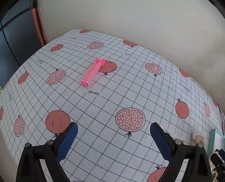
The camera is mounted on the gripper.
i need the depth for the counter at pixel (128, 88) It's about 25.3cm away.
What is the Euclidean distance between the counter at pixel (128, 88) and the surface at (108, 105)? It comes to 7.7cm.
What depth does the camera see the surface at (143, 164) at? Maybe 14.7cm.
